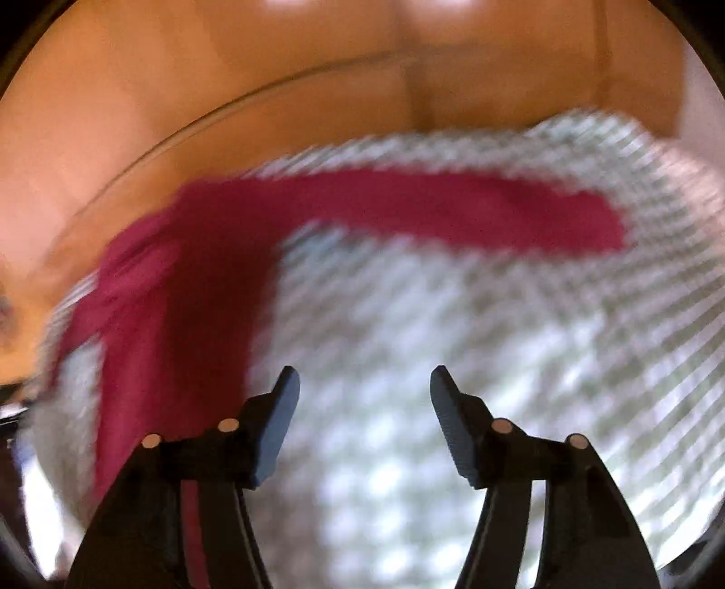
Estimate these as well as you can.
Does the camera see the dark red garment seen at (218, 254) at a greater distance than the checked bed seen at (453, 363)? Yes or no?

yes

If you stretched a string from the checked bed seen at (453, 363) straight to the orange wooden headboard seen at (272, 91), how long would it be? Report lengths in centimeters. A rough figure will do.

47

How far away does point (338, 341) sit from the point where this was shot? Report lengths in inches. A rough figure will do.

8

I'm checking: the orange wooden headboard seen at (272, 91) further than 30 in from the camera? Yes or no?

no

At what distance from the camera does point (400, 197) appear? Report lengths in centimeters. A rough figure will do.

27

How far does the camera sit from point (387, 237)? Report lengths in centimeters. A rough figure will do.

26

